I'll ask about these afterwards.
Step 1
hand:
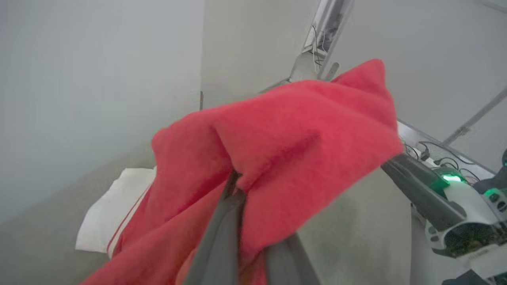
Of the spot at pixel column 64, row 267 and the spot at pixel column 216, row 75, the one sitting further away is the spot at pixel column 216, row 75.
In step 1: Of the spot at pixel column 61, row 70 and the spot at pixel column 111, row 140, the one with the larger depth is the spot at pixel column 111, row 140.
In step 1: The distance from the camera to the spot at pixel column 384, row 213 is 0.37 m.
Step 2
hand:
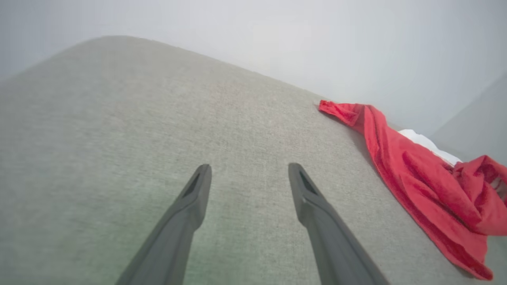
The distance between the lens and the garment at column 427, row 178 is 0.26 m.
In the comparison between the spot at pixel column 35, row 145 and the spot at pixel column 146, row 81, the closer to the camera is the spot at pixel column 35, row 145.
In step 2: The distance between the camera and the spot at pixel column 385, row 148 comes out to 0.26 m.
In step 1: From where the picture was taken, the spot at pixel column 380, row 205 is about 0.38 m away.
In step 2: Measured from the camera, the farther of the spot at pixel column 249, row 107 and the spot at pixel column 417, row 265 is the spot at pixel column 249, row 107.
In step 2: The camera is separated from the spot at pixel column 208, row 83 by 0.30 m.
